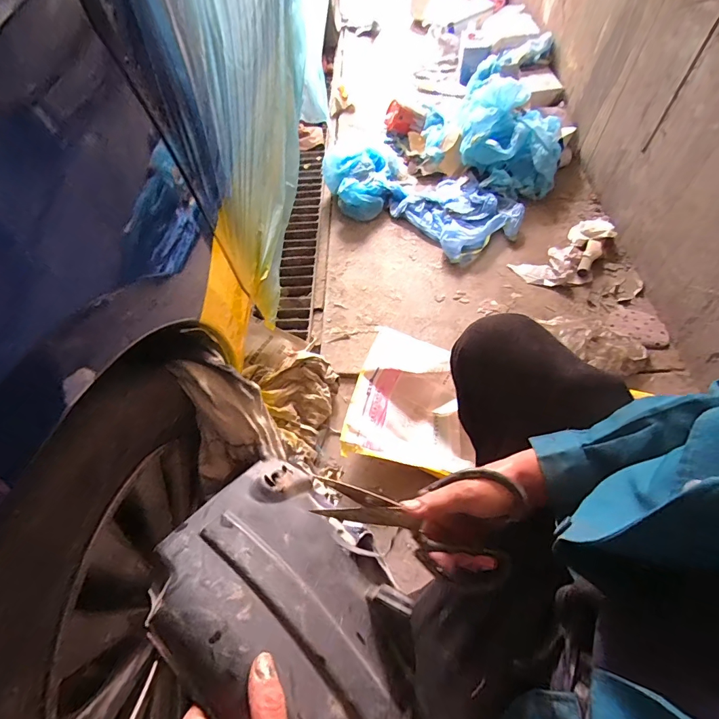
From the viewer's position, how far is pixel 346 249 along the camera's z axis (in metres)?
1.28

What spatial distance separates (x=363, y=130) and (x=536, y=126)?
673mm

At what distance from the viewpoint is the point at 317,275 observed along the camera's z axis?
1.21m

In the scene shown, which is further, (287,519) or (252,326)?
(252,326)

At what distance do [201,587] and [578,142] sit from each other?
166.8 cm

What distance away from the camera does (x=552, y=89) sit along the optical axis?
60.58 inches

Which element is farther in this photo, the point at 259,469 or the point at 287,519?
the point at 259,469

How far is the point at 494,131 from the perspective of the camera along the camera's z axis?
1314 millimetres

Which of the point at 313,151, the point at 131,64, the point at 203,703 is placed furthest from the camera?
the point at 313,151

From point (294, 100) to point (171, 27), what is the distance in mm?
752

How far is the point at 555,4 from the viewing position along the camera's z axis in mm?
1615

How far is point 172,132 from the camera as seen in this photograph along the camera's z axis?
1.453 feet

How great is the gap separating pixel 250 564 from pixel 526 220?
1264 millimetres

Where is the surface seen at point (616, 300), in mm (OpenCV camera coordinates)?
(709, -162, 1095)

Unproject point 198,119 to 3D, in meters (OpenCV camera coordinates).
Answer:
(-0.200, -0.297, 0.492)

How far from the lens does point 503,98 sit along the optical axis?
4.310ft

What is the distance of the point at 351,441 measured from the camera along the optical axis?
848 millimetres

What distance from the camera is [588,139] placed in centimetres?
133.9

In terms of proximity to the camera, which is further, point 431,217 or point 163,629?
point 431,217

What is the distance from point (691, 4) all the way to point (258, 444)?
1.36m

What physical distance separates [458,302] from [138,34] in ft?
3.02

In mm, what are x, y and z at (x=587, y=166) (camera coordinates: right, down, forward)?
(761, -643, 1325)

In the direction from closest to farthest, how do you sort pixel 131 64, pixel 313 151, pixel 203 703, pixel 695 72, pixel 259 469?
pixel 203 703
pixel 131 64
pixel 259 469
pixel 695 72
pixel 313 151
